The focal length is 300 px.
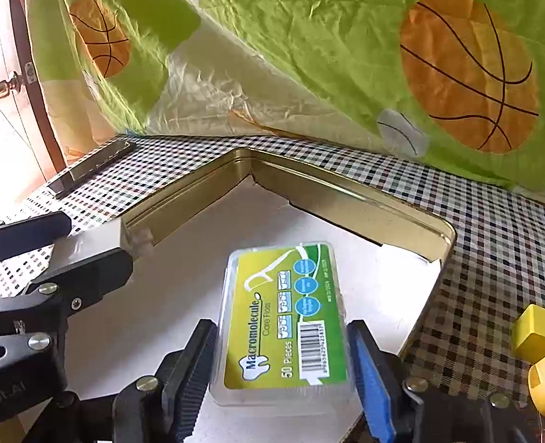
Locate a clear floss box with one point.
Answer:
(284, 328)

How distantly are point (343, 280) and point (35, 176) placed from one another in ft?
2.969

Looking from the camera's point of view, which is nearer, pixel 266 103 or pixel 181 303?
pixel 181 303

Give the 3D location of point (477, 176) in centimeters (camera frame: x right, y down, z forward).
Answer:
(23.6, -5.8, 28.1)

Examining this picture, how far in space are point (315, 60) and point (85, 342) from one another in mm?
331

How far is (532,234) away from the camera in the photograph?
0.703 feet

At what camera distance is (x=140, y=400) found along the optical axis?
0.206 ft

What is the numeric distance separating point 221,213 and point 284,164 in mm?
68

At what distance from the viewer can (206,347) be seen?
9.6cm

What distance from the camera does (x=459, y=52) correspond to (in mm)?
201

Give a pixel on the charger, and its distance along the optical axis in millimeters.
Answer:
[103,243], 126 millimeters

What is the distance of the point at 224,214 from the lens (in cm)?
25.4

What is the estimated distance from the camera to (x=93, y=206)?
313 millimetres

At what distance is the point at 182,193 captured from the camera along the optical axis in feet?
0.771

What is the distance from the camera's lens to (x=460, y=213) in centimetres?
24.6

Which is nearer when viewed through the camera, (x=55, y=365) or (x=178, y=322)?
(x=55, y=365)

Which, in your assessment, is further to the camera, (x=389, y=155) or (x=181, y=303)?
(x=389, y=155)

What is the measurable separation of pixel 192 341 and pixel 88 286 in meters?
0.048

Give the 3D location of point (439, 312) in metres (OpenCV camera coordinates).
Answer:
(0.113, 0.059, 0.169)
